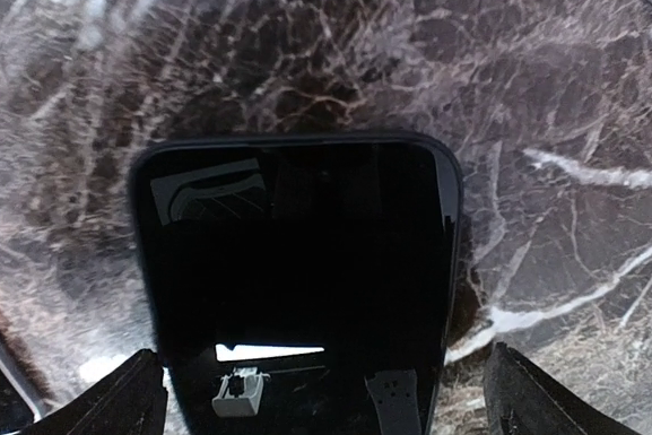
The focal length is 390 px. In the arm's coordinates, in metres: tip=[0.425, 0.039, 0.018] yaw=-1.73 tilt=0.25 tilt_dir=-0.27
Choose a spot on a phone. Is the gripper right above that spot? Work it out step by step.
Phone: pixel (298, 253)
Spot straight below the gripper: (326, 370)
Error right in the picture ≈ -0.007 m
Error up in the picture ≈ 0.035 m
Picture right, in the arm's axes = (cos(yaw), sin(yaw)) = (cos(-1.73), sin(-1.73)) = (-0.159, -0.987)
Picture up, in the arm's axes = (-sin(yaw), cos(yaw)) = (0.987, -0.159)
Move = error right × picture right + error up × picture up = -0.007 × (-0.159, -0.987) + 0.035 × (0.987, -0.159) = (0.036, 0.001) m
Goal = tip + move = (0.425, 0.039) + (0.036, 0.001) = (0.461, 0.040) m
Distance to move = √(0.036² + 0.001²) = 0.036 m
Lined up (within 0.02 m)? 0.036 ≥ 0.02, so no
